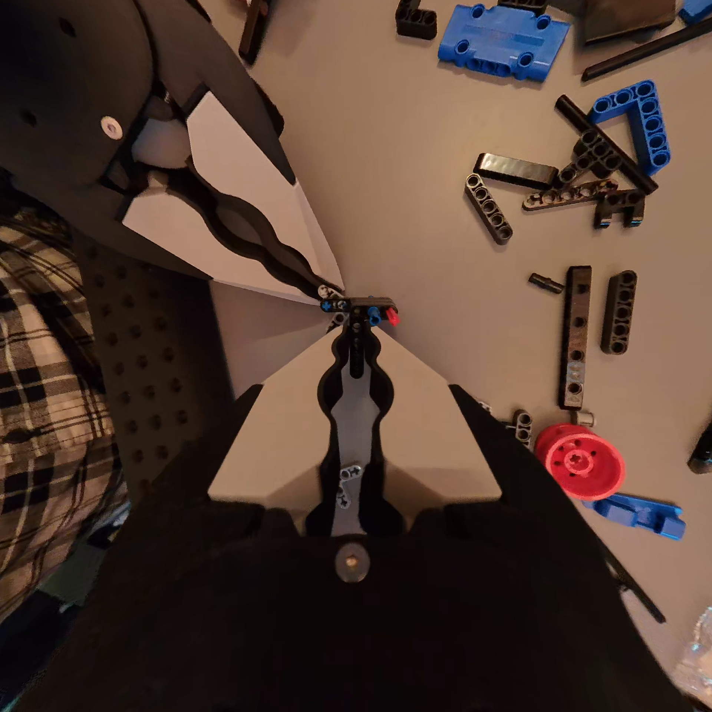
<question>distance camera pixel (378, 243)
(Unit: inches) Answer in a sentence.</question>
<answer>Looking through the camera, pixel (378, 243) is about 7.0 in away.</answer>
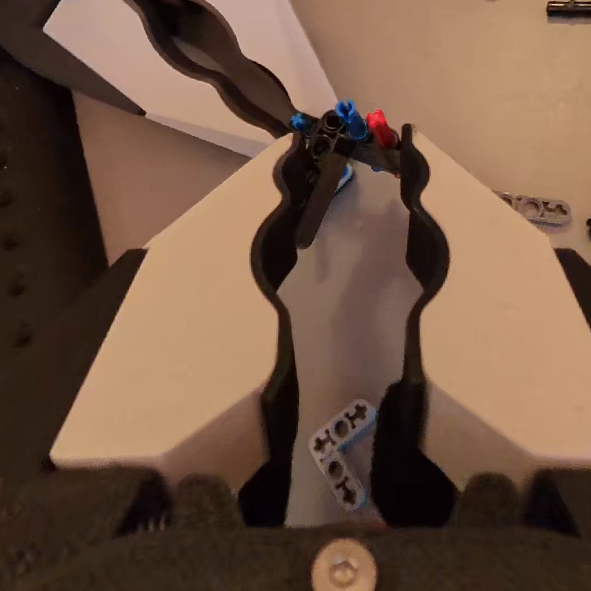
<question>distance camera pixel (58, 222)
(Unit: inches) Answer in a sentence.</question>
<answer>Looking through the camera, pixel (58, 222) is about 9.4 in away.</answer>
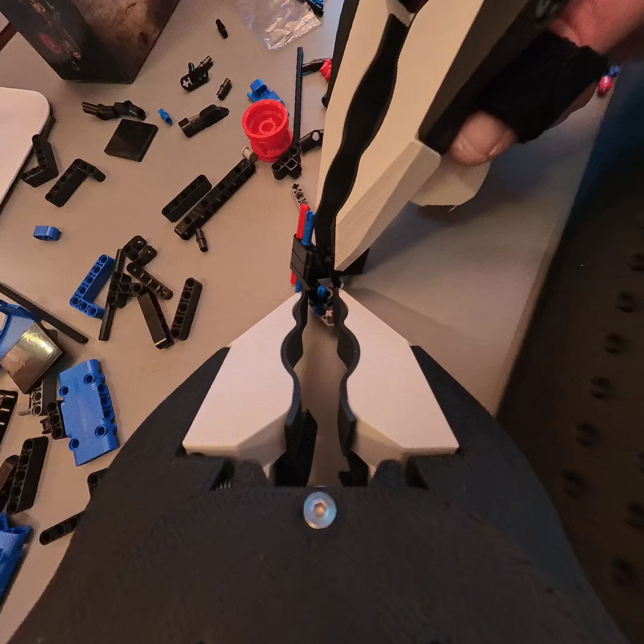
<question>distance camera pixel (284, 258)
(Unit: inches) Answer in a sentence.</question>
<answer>Looking through the camera, pixel (284, 258) is about 6.8 in away.</answer>
